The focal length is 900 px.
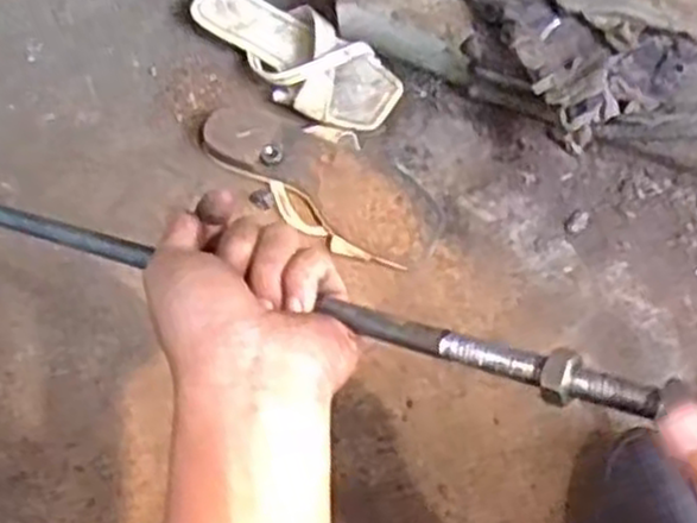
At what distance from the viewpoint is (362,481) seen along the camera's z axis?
72.1 cm

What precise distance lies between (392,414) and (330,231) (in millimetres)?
176

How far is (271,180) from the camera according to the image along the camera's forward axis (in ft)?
2.78

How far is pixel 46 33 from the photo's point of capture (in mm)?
946

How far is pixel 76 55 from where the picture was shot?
3.051ft

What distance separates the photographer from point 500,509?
28.00 inches

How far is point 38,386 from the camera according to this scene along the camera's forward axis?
0.76 metres

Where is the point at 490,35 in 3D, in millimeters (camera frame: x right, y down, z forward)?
(132, -210, 838)

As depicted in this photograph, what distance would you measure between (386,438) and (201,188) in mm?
293

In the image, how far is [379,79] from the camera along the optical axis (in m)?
0.89

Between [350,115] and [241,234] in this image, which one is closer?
[241,234]

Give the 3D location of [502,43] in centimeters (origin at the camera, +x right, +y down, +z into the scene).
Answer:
(14.3, -20.2, 83.6)

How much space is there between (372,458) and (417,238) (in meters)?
0.20

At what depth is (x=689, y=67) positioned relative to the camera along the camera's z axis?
808mm

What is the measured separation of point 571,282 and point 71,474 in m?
0.45

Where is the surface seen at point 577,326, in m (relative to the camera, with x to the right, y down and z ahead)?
(0.196, 0.055, 0.773)

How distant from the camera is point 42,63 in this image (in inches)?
36.50

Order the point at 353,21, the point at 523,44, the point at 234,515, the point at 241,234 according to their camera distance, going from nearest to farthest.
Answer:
the point at 234,515, the point at 241,234, the point at 523,44, the point at 353,21

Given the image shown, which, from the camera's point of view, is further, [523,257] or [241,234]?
[523,257]

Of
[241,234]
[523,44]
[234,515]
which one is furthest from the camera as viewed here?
[523,44]

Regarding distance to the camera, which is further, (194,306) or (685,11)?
(685,11)

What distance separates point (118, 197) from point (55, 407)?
0.20m

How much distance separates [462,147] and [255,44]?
0.764ft
